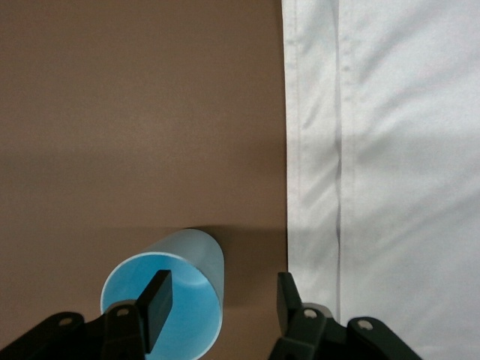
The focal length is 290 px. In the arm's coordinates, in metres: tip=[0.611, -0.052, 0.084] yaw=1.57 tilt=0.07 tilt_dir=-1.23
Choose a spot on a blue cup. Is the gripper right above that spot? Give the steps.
Blue cup: pixel (192, 309)
Spot straight below the gripper: (237, 244)
Error right in the image: about -0.034 m
Error up in the image: about -0.043 m
Image right, in the arm's axes = (cos(yaw), sin(yaw)) = (cos(1.57), sin(1.57)) = (0.001, 1.000)
Image up, in the arm's axes = (-sin(yaw), cos(yaw)) = (-1.000, 0.001)
Move = error right * image right + error up * image up = -0.034 * (0.001, 1.000) + (-0.043) * (-1.000, 0.001) = (0.043, -0.034) m
New position = tip + move = (0.611, -0.052) + (0.043, -0.034) = (0.654, -0.086) m
Length of the move = sqrt(0.043^2 + (-0.034)^2) = 0.055 m
Lined up (within 0.02 m)? 0.055 >= 0.02, so no
